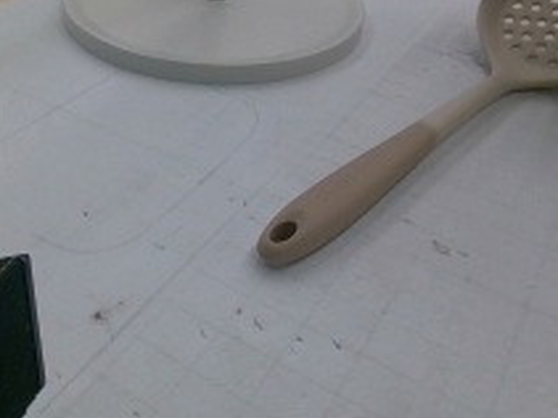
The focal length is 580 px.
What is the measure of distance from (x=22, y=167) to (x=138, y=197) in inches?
2.37

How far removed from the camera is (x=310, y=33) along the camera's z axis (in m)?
0.38

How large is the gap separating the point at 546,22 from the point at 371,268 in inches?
9.86

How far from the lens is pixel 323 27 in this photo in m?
0.39

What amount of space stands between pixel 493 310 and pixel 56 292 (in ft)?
0.57

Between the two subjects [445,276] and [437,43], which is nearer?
[445,276]

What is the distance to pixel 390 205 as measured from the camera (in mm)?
276

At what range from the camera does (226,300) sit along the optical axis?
0.729 feet

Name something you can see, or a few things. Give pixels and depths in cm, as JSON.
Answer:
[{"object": "spoon", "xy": [437, 130], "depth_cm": 30.4}]

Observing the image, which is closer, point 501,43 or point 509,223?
point 509,223

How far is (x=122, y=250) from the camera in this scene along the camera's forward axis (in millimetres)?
237

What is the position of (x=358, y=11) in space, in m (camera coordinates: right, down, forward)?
(0.056, -0.138, 0.418)

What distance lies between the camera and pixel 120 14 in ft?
1.24

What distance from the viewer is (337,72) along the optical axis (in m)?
0.37

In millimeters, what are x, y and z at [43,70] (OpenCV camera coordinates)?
(-140, -82, 342)

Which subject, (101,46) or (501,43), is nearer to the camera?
(101,46)

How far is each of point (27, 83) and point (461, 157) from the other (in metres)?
0.25

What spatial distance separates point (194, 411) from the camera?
0.606 feet
